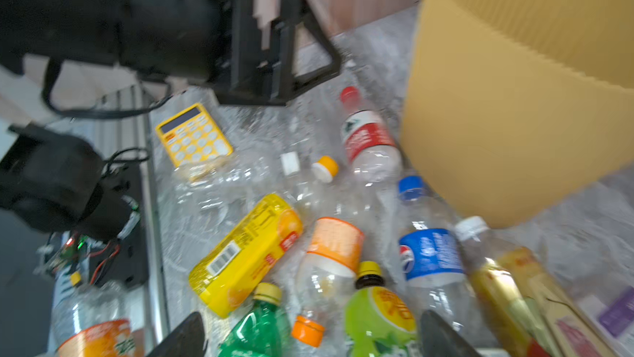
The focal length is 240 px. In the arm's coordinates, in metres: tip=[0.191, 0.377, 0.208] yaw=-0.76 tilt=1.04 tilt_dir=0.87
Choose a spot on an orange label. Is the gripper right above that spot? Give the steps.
Orange label: pixel (336, 240)
Going straight down, the gripper lands at: (327, 342)
Error right in the image: about 0.016 m
Error up in the image: about 0.082 m
Image right, in the arm's axes = (cos(yaw), sin(yaw)) = (cos(-0.76), sin(-0.76)) = (0.725, -0.689)
Image up, in the arm's axes = (-sin(yaw), cos(yaw)) = (0.689, 0.725)
Move = error right * image right + error up * image up = 0.016 * (0.725, -0.689) + 0.082 * (0.689, 0.725) = (0.068, 0.048) m
Target = tip + move = (0.191, 0.377) + (0.068, 0.048) = (0.259, 0.425) m
Length of the move = sqrt(0.068^2 + 0.048^2) = 0.083 m
Lined up (within 0.02 m)? 0.083 >= 0.02, so no
